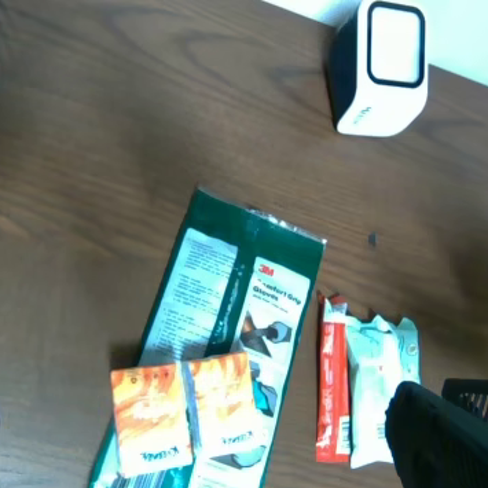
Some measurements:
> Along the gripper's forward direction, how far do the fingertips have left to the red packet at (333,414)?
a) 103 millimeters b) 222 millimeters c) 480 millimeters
b
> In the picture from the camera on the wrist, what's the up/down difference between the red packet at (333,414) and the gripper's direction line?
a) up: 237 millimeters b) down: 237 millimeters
b
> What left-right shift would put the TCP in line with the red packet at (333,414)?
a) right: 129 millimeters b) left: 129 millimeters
a
